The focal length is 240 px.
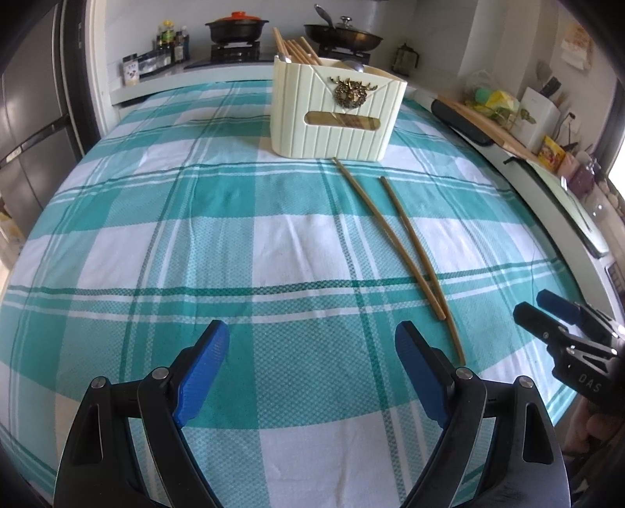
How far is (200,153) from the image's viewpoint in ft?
0.911

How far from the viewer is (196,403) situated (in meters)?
0.070

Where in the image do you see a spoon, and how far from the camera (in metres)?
[352,65], 0.275 metres

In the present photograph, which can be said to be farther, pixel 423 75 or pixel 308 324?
pixel 423 75

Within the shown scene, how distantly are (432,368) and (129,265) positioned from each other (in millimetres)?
224

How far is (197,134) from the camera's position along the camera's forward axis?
313mm

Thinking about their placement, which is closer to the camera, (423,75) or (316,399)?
(316,399)

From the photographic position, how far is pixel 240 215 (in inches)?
8.45

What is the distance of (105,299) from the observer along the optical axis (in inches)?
5.60

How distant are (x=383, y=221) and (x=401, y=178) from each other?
109 mm

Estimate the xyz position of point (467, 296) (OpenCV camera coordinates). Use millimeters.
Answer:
(148, 35, 191)

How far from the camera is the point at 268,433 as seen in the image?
11.1 centimetres

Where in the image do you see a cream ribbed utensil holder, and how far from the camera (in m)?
(336, 117), 0.251 m

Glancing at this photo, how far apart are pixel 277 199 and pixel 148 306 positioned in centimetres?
15.4

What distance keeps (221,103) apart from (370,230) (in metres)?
0.435

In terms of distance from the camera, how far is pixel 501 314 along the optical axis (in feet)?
0.595

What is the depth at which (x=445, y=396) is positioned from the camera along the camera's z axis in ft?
0.203

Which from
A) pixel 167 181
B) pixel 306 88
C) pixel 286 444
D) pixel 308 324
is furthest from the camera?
pixel 167 181

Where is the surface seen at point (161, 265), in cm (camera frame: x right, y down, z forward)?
(-12.2, 0.5, 17.1)

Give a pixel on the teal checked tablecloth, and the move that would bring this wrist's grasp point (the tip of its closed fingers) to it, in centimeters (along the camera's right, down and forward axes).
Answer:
(195, 234), offset (-10.1, -5.6, 6.3)
